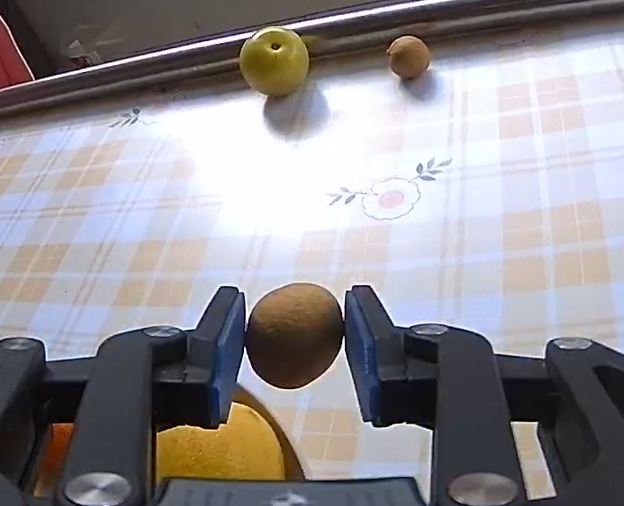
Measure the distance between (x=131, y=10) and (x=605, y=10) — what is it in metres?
1.477

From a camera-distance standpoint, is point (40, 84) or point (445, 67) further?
point (40, 84)

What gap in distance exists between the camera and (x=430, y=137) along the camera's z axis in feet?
1.201

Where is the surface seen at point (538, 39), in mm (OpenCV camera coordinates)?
(149, -134, 391)

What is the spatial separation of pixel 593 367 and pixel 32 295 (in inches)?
14.52

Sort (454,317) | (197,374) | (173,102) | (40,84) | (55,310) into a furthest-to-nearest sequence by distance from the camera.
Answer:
1. (40,84)
2. (173,102)
3. (55,310)
4. (454,317)
5. (197,374)

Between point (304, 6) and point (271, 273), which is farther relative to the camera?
point (304, 6)

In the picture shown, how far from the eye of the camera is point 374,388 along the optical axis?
101 mm

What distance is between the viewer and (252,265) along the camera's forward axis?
34.7 centimetres

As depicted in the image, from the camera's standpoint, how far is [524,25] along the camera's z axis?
40.5 centimetres

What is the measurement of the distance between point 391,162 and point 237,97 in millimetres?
152

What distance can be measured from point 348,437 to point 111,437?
20.3 cm

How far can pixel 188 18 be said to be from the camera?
1.598 metres

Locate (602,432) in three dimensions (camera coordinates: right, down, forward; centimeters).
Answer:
(3.3, 2.2, 6.9)

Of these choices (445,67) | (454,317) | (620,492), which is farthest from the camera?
(445,67)

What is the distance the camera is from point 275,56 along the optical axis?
41.4 centimetres

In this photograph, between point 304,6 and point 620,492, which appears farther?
point 304,6

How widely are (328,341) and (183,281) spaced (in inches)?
9.07

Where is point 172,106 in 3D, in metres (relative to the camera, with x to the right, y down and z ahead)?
(-0.106, -0.110, 0.482)

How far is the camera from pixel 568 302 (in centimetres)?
26.7

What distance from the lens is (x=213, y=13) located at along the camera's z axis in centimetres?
157.3

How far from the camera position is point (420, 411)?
0.099 meters
